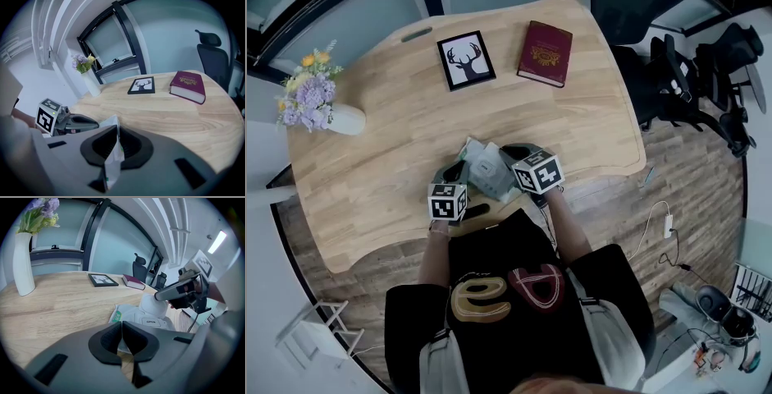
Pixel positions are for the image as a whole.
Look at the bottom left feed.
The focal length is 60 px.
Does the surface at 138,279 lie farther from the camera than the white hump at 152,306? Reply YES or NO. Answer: YES
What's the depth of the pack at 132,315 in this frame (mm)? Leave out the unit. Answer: 134
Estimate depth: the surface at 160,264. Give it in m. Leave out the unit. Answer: 2.150
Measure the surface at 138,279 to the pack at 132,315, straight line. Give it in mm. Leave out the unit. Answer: 456
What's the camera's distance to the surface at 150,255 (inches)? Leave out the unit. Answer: 58.6
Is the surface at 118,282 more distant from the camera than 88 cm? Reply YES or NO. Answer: NO
